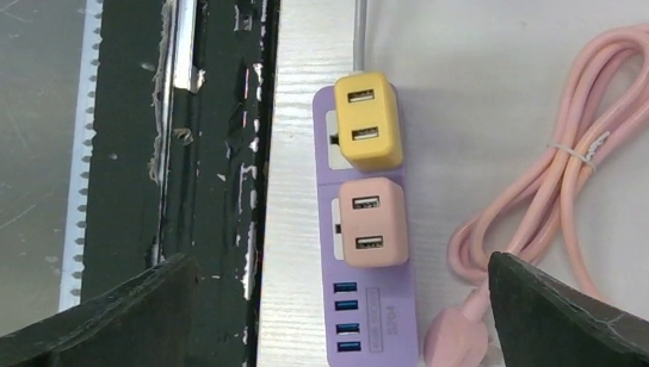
is pixel x=484, y=361 closer than 70 cm to the camera
Return a boolean. true
Give me the range from the camera to pixel x=421, y=362. Report lengths in cm. 29.0 cm
What's the range from the camera to pixel x=322, y=123 in cm? 29.0 cm
Using depth, how far is pixel x=421, y=362 from pixel x=643, y=1 in cm? 24.5 cm
i need the depth for pixel x=433, y=182
Report lengths in cm. 30.2 cm
What is the distance between the camera and pixel x=643, y=1 in cm? 29.3 cm
how far pixel x=295, y=160 from pixel x=322, y=123
Report lengths in cm. 4.0 cm
For the log: distance between pixel x=598, y=356 and pixel x=433, y=182 in cm? 22.4 cm
